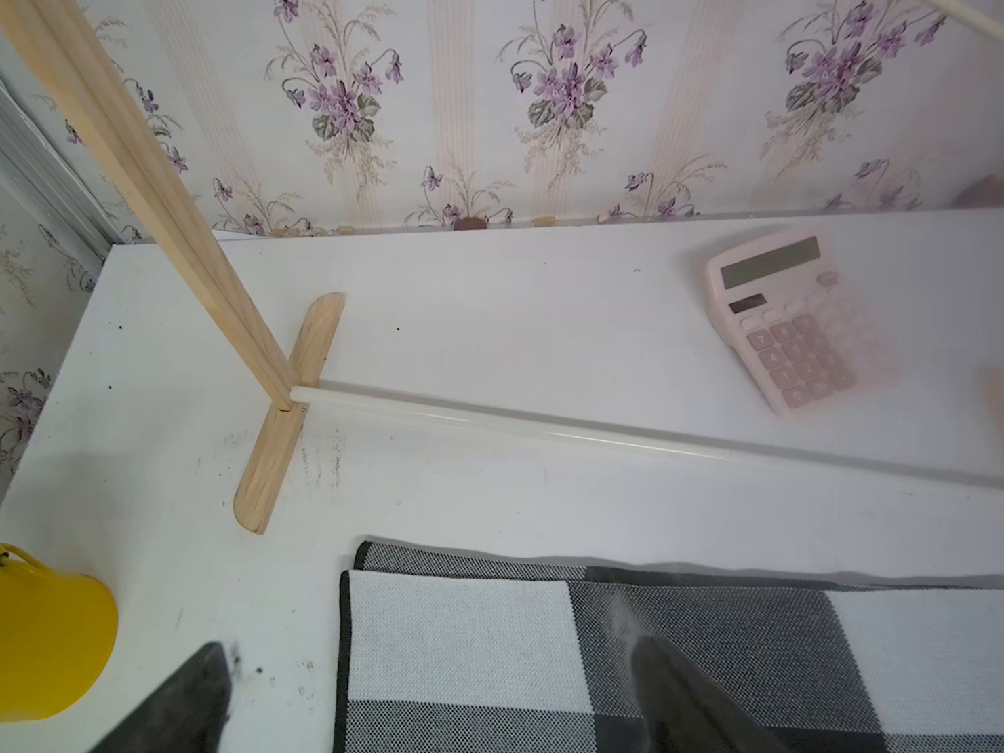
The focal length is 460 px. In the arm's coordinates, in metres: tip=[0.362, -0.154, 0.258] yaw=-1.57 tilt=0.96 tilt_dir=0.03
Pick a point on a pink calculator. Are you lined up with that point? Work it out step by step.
Pink calculator: pixel (798, 329)
Where the gripper would land if lowered straight down: (447, 659)
Gap right in the picture ≈ 0.305 m
Gap up in the picture ≈ 0.236 m
Picture right, in the arm's axes = (cos(yaw), sin(yaw)) = (cos(-1.57), sin(-1.57)) = (0.001, -1.000)
Picture up, in the arm's axes = (-sin(yaw), cos(yaw)) = (1.000, 0.001)
Move = gap right * picture right + gap up * picture up = 0.305 * (0.001, -1.000) + 0.236 * (1.000, 0.001) = (0.236, -0.305) m
Goal = tip + move = (0.362, -0.154) + (0.236, -0.305) = (0.598, -0.459) m
Distance to move = sqrt(0.236^2 + (-0.305)^2) = 0.386 m
Lined up (within 0.02 m)? 0.386 >= 0.02, so no
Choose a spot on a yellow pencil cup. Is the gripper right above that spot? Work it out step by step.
Yellow pencil cup: pixel (34, 648)
Where the gripper would land if lowered straight down: (447, 659)
Gap right in the picture ≈ -0.255 m
Gap up in the picture ≈ 0.005 m
Picture right, in the arm's axes = (cos(yaw), sin(yaw)) = (cos(-1.57), sin(-1.57)) = (0.001, -1.000)
Picture up, in the arm's axes = (-sin(yaw), cos(yaw)) = (1.000, 0.001)
Move = gap right * picture right + gap up * picture up = -0.255 * (0.001, -1.000) + 0.005 * (1.000, 0.001) = (0.005, 0.255) m
Goal = tip + move = (0.362, -0.154) + (0.005, 0.255) = (0.367, 0.101) m
Distance to move = sqrt(0.005^2 + 0.255^2) = 0.255 m
Lined up (within 0.02 m)? 0.255 >= 0.02, so no
